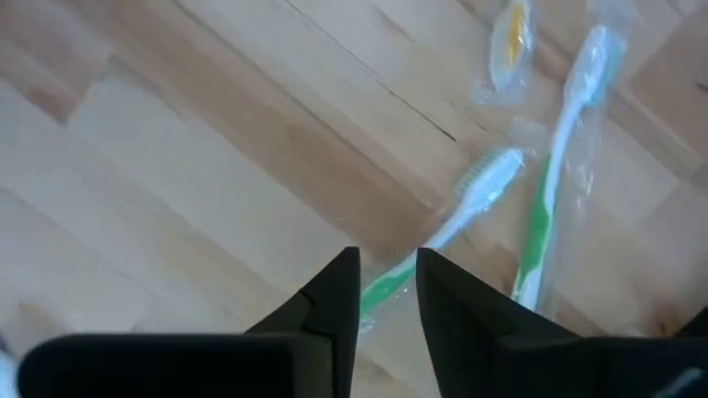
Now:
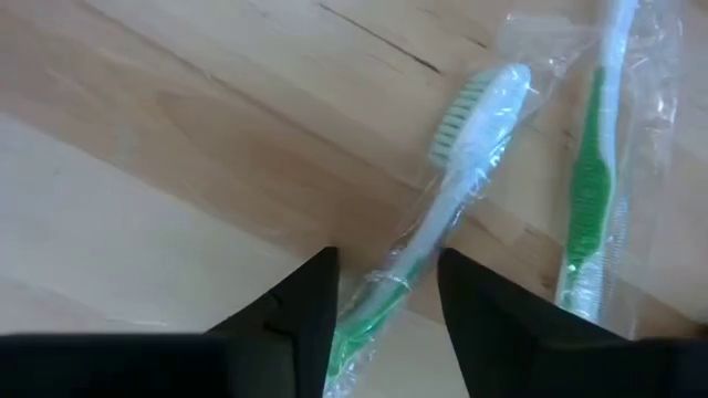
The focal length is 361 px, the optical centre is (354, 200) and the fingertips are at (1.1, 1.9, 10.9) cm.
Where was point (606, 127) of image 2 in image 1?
[549, 190]
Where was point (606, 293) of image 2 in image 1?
[543, 297]
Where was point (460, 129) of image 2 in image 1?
[472, 181]
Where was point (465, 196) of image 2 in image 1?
[465, 221]
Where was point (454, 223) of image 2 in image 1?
[454, 237]
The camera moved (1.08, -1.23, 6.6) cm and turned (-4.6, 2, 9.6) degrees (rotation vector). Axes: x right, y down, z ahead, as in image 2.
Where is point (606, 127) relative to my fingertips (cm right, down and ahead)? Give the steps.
In image 1: (549, 190)
Lens distortion: small
Without the rotation = (549, 190) rotated by (4.6, -2, -9.6) degrees = (528, 130)
Disparity in x = 528 − 606 = -78 px
Pixels from centre = 528 − 354 = 174 px
Depth = (focal length × move right − pixels from centre × move ahead) ÷ disparity = (361 × 1.08 − 174 × 6.6) ÷ (-78) = (389.88 − 1148.4) ÷ (-78) = -758.52 ÷ (-78) = 9.7 cm
Right of the camera = (x − centre x) × depth ÷ focal length = (606 − 354) × 9.7 ÷ 361 = 6.8 cm
Down from the camera = (y − centre y) × depth ÷ focal length = (127 − 200) × 9.7 ÷ 361 = -2.0 cm
From the fingertips = (right, down, depth) − fingertips = (6.8, -2.0, 9.7) − (1.1, 1.9, 10.9) = (5.7, -3.9, -1.2) cm
Between the fingers? no
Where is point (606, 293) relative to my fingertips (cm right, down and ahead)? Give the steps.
In image 1: (543, 297)
Lens distortion: small
Without the rotation = (543, 297) rotated by (4.6, -2, -9.6) degrees = (535, 235)
Disparity in x = 535 − 606 = -71 px
Pixels from centre = 535 − 354 = 181 px
Depth = (focal length × move right − pixels from centre × move ahead) ÷ disparity = (361 × 1.08 − 181 × 6.6) ÷ (-71) = (389.88 − 1194.6) ÷ (-71) = -804.72 ÷ (-71) = 11.3 cm
Right of the camera = (x − centre x) × depth ÷ focal length = (606 − 354) × 11.3 ÷ 361 = 7.9 cm
Down from the camera = (y − centre y) × depth ÷ focal length = (293 − 200) × 11.3 ÷ 361 = 2.9 cm
From the fingertips = (right, down, depth) − fingertips = (7.9, 2.9, 11.3) − (1.1, 1.9, 10.9) = (6.8, 1.0, 0.4) cm
Between the fingers? no
